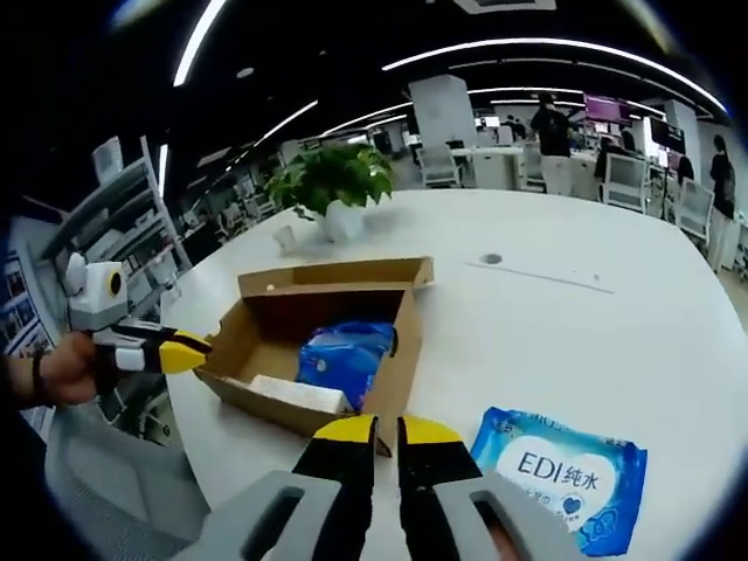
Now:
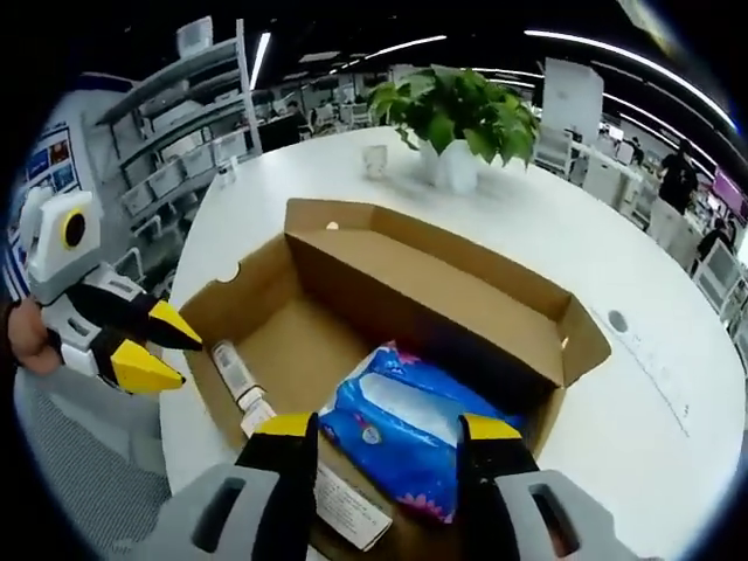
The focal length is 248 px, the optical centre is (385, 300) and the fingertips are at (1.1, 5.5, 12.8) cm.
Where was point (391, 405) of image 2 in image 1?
[327, 343]
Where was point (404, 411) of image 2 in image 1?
[334, 342]
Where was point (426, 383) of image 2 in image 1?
[343, 328]
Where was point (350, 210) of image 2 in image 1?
[278, 274]
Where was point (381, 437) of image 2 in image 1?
[326, 363]
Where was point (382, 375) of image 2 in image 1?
[320, 335]
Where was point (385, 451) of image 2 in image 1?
[332, 369]
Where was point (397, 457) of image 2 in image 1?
[340, 368]
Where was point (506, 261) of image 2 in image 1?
[383, 260]
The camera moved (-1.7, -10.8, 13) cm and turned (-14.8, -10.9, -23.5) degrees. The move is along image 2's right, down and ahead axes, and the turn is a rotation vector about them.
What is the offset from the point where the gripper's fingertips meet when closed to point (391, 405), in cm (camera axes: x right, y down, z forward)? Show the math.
Same point in image 1: (327, 343)
Lens distortion: small
Without the rotation = (327, 343) rotated by (14.8, 10.9, 23.5) degrees = (375, 263)
Parallax in y = 263 - 405 = -142 px
Pixels from centre = 263 - 300 = -37 px
Depth = (focal length * move down - pixels from centre * move ahead) / parallax = (248 * (-10.8) - (-37) * 13) / (-142) = (-2678.4 - (-481)) / (-142) = -2197.4 / (-142) = 15.5 cm
Right of the camera ≈ 0.4 cm
Down from the camera ≈ 7.0 cm
From the fingertips = (right, down, depth) - fingertips = (0.4, 7.0, 15.5) - (1.1, 5.5, 12.8) = (-0.7, 1.5, 2.7) cm
Between the fingers? no
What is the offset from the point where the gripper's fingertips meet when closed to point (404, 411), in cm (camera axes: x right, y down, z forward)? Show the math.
Same point in image 1: (334, 342)
Lens distortion: small
Without the rotation = (334, 342) rotated by (14.8, 10.9, 23.5) degrees = (382, 265)
Parallax in y = 265 - 411 = -146 px
Pixels from centre = 265 - 300 = -35 px
Depth = (focal length * move down - pixels from centre * move ahead) / parallax = (248 * (-10.8) - (-35) * 13) / (-146) = (-2678.4 - (-455)) / (-146) = -2223.4 / (-146) = 15.2 cm
Right of the camera ≈ 1.3 cm
Down from the camera ≈ 7.4 cm
From the fingertips = (right, down, depth) - fingertips = (1.3, 7.4, 15.2) - (1.1, 5.5, 12.8) = (0.2, 1.9, 2.4) cm
Between the fingers? no
